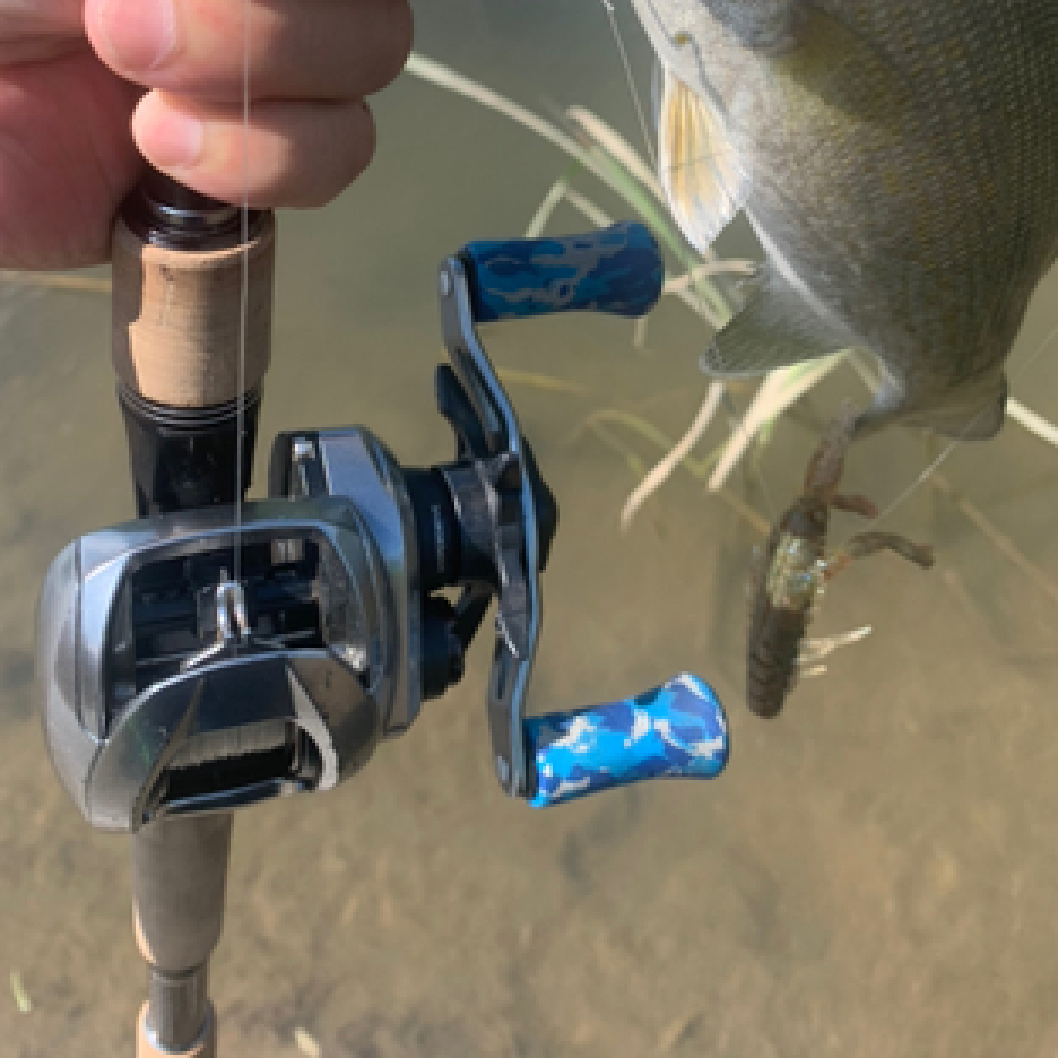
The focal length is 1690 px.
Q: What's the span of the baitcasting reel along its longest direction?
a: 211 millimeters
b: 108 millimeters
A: b: 108 millimeters
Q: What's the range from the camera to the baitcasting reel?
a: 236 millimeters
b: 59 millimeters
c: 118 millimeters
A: a: 236 millimeters
